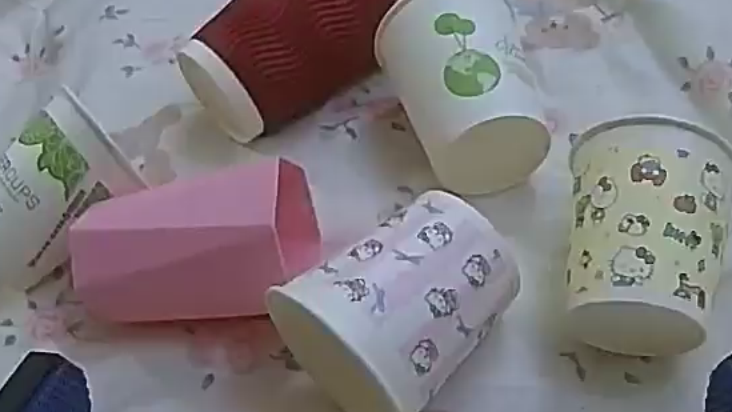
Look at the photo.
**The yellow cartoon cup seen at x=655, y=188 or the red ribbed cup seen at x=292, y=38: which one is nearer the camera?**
the yellow cartoon cup

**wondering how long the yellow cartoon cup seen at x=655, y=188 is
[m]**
0.087 meters

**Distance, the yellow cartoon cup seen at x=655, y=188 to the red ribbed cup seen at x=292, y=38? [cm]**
19.8 centimeters

